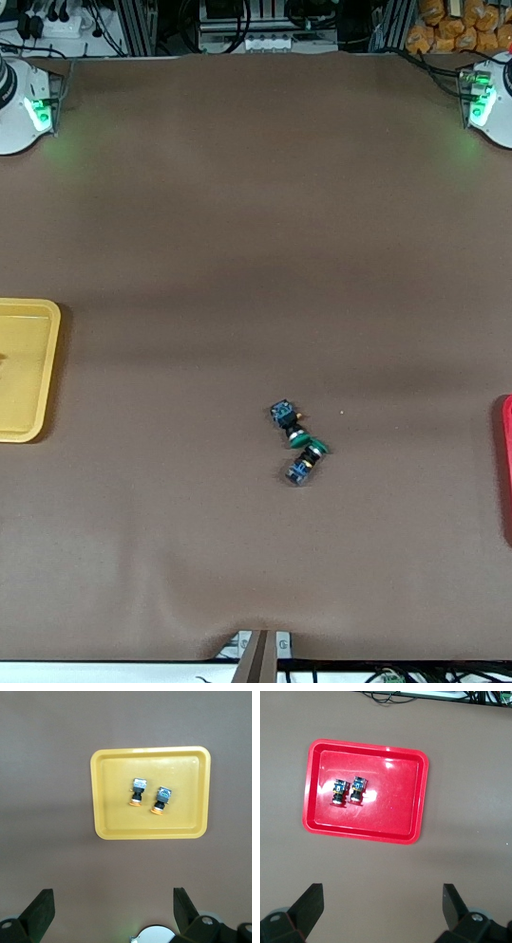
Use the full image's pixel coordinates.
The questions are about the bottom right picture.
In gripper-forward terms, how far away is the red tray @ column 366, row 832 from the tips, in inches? 16.7 inches
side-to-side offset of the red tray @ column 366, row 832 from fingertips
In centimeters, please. Left: 7.6 centimeters
